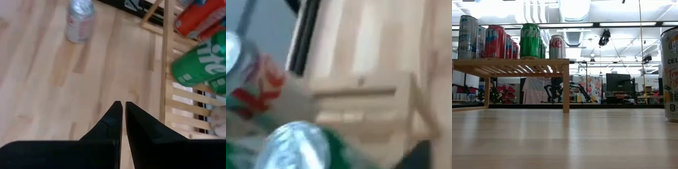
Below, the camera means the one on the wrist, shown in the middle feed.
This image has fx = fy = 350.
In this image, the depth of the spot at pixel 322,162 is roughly 22.6 centimeters.
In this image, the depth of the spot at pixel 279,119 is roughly 35.1 centimeters.
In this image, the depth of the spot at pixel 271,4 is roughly 210.9 centimeters.
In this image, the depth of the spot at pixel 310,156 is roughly 23.0 centimeters.
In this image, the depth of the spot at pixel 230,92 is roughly 30.6 centimeters.
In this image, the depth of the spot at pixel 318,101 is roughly 40.2 centimeters.
